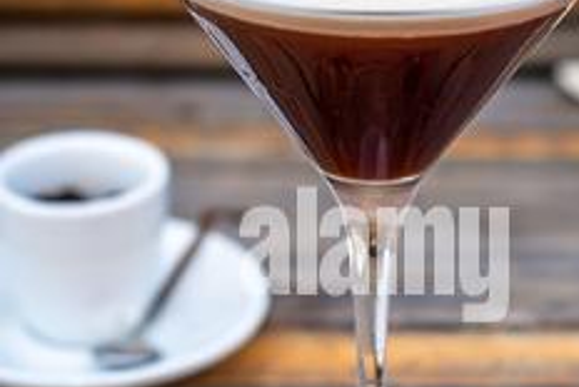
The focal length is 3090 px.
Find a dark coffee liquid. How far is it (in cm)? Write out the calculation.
Pixel: (373, 88)
Edge pixels: (235, 68), (492, 91)
Span in the image = √((492 − 235)² + (91 − 68)²) = 258 px
Physical span ≈ 5.9 cm
Distance = focal length × physical span ÷ span in the image = 3090 × 5.9 ÷ 258 = 70.7 cm
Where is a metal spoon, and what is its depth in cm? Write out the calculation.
Pixel: (136, 338)
Edge pixels: (116, 368), (218, 210)
Span in the image = √((218 − 116)² + (368 − 210)²) = 188 px
Physical span ≈ 5.5 cm
Distance = focal length × physical span ÷ span in the image = 3090 × 5.5 ÷ 188 = 90.4 cm
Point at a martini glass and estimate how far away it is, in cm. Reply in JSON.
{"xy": [375, 151], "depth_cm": 72.8}
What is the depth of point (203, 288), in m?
0.95
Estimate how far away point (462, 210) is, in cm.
101.1
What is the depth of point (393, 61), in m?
0.69
